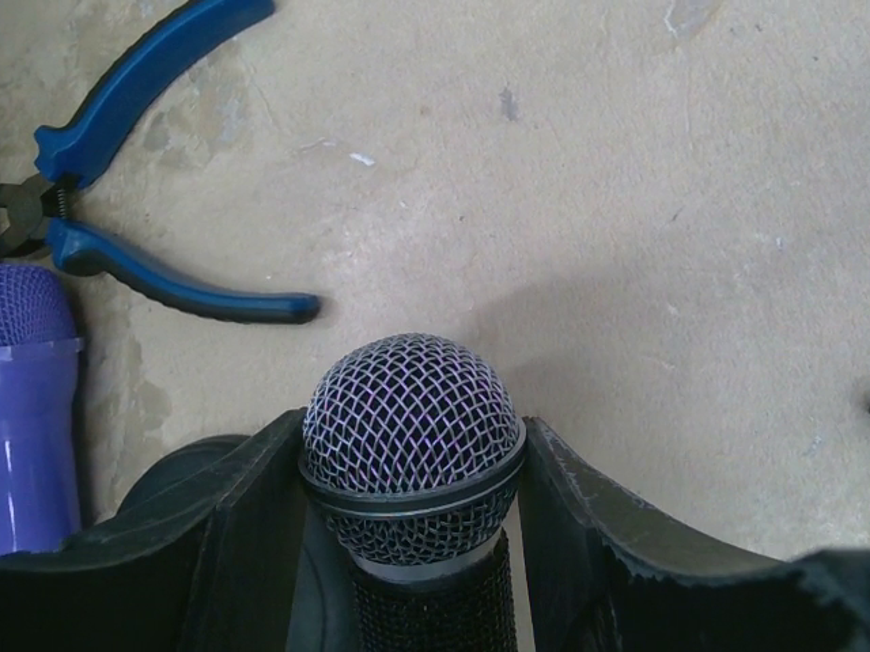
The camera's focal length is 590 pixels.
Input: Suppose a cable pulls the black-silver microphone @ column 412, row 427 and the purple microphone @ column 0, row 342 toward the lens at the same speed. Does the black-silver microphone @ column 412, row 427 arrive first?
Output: Yes.
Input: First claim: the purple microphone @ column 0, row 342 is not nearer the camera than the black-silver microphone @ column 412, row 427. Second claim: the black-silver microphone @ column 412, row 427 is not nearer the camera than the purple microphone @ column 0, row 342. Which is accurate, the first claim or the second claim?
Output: The first claim.
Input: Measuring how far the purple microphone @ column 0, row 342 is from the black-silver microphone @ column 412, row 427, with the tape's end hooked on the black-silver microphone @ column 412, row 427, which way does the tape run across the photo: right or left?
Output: Left.
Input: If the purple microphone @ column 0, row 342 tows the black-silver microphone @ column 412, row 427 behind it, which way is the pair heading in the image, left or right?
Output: Left.
